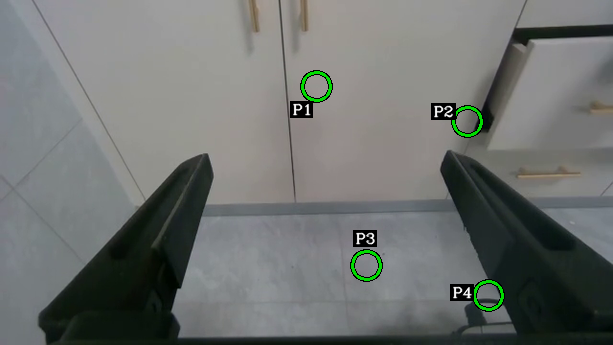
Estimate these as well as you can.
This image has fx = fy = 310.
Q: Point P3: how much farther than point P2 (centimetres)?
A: 17.2 centimeters
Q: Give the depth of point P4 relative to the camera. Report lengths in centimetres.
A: 77.4 centimeters
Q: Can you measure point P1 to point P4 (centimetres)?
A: 67.0 centimeters
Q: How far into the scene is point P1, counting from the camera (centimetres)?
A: 61.3 centimeters
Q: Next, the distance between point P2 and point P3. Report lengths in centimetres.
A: 44.9 centimeters
